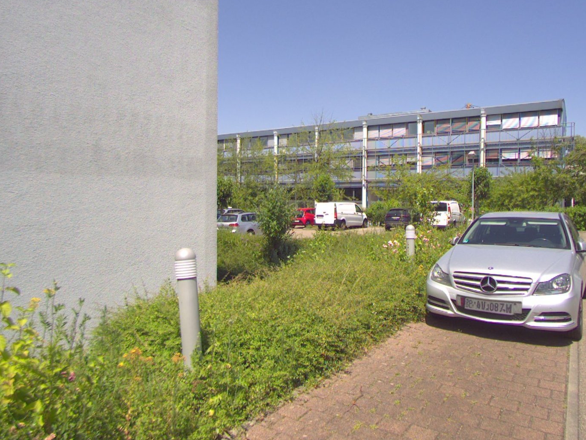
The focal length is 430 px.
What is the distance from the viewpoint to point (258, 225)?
15285 mm

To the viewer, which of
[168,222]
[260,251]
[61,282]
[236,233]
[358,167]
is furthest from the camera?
[358,167]

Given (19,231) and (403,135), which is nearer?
(19,231)

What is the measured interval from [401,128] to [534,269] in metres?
40.4

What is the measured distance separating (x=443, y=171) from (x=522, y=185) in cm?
783

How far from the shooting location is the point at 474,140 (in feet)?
125

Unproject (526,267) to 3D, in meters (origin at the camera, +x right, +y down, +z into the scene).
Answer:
(2.65, 0.51, 4.75)

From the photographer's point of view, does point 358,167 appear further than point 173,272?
Yes

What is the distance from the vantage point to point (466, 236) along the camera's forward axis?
6407mm

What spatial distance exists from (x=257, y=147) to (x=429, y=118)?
60.7ft

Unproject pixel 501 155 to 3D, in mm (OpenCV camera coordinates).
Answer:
(18846, -5652, 37594)

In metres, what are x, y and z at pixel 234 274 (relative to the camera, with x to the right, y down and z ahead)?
(-2.11, 1.88, 15.63)

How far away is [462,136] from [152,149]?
37556 millimetres

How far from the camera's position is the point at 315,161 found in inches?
1739

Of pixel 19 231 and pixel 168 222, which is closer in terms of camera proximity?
pixel 19 231

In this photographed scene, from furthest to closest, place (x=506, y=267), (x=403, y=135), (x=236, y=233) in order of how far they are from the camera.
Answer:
(x=403, y=135), (x=236, y=233), (x=506, y=267)

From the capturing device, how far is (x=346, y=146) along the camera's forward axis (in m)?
39.8

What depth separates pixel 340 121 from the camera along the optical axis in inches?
1830

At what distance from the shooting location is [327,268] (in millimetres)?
6562

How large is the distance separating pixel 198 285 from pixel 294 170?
26.2m

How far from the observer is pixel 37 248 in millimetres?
6172

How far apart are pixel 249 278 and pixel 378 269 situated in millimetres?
8268

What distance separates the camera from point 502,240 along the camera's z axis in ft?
19.2
